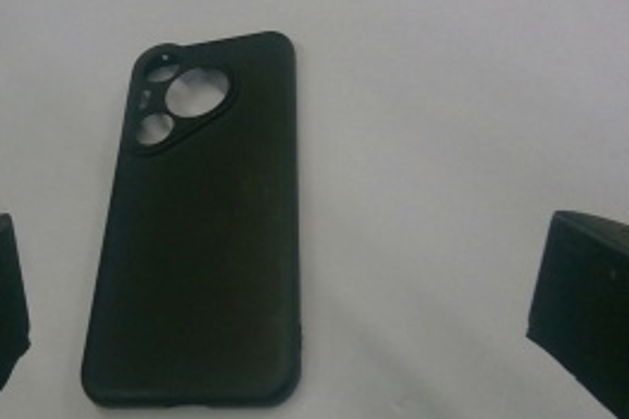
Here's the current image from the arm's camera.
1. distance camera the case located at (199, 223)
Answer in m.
0.199 m
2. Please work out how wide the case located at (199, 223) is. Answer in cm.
7.6 cm
